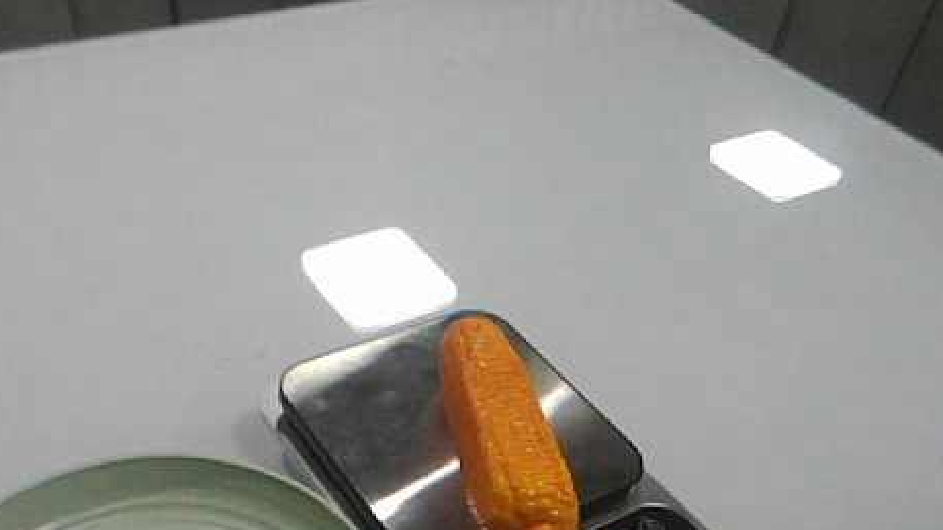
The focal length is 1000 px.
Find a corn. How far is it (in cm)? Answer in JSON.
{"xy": [514, 465], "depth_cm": 40.3}
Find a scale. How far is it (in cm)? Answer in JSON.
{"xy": [358, 420], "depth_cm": 46.6}
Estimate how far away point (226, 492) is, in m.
0.45
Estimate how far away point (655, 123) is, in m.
0.81
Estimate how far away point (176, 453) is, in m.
0.45
